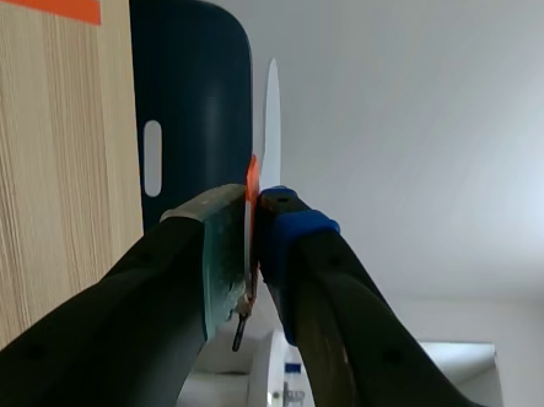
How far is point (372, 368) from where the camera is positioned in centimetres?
6.4

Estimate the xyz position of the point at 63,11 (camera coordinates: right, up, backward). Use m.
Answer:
(-0.151, 0.140, -0.352)

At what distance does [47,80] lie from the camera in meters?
0.339

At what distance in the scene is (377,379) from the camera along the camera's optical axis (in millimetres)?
62

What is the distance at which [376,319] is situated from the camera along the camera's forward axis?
0.239 feet

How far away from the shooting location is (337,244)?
0.097 m

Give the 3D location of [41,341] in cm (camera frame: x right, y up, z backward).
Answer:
(-3.1, -1.8, -6.6)

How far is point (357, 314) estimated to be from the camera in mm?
74

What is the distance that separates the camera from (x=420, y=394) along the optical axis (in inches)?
2.34

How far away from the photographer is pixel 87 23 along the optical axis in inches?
15.35

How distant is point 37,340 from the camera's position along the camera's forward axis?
0.066 m
